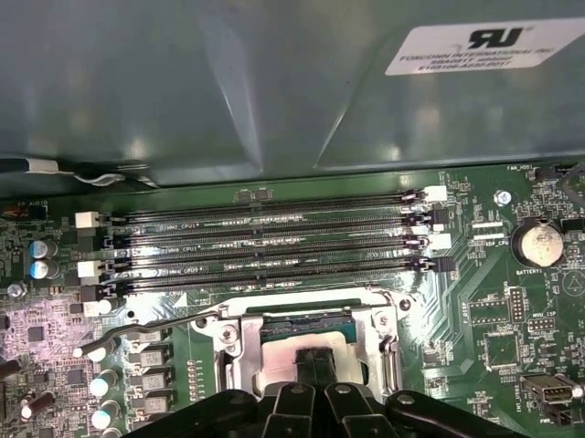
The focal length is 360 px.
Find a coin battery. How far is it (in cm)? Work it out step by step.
Pixel: (536, 245)
Opposite edges: (533, 267), (541, 219)
Span in pixels = √((541 - 533)² + (267 - 219)²) = 49 px
Actual span ≈ 2.3 cm
Distance from the camera = focal length · actual span / span in pixels = 360 · 2.3 / 49 = 16.9 cm
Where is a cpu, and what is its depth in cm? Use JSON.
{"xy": [275, 361], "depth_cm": 16.3}
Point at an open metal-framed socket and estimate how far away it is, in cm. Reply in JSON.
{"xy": [233, 334], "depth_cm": 16.3}
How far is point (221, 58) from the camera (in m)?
0.063
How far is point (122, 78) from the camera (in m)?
0.069
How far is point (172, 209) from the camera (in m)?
0.168
